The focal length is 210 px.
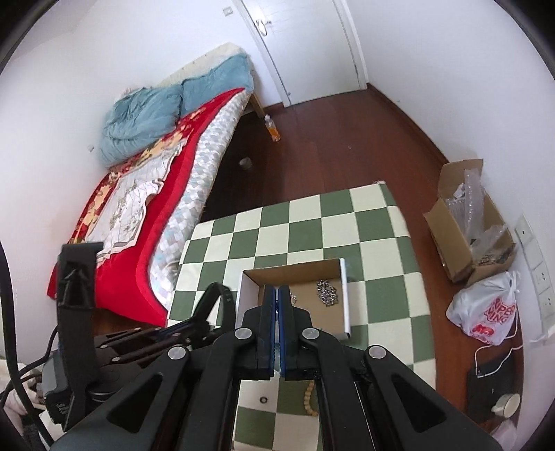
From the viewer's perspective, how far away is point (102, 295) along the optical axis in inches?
25.93

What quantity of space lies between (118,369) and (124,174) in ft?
5.79

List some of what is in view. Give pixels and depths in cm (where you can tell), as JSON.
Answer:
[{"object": "white bag", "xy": [485, 313]}, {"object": "watch", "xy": [215, 301]}, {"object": "box", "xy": [295, 298]}, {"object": "small ring", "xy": [264, 400]}, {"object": "wooden bead bracelet", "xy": [307, 398]}, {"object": "orange bottle", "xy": [272, 128], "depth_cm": 153.0}]

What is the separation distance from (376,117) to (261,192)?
1.12m

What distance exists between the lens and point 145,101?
149.3 cm

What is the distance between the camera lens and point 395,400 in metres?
0.04

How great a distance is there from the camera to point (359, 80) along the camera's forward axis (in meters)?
1.66

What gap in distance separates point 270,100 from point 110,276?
7.102 feet

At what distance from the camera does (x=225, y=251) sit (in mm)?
516

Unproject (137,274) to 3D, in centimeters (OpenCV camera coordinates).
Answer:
(-40.9, 11.5, 53.0)

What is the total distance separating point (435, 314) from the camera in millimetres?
585

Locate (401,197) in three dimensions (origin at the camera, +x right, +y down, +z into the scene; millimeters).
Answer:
(622, -189, 922)

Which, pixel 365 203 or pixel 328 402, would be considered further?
pixel 365 203

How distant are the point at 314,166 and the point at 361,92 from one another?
1.31m

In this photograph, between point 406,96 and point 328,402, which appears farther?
point 406,96

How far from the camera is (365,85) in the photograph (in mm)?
1696

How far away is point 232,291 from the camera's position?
44.4cm

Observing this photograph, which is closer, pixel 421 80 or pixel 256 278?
pixel 256 278
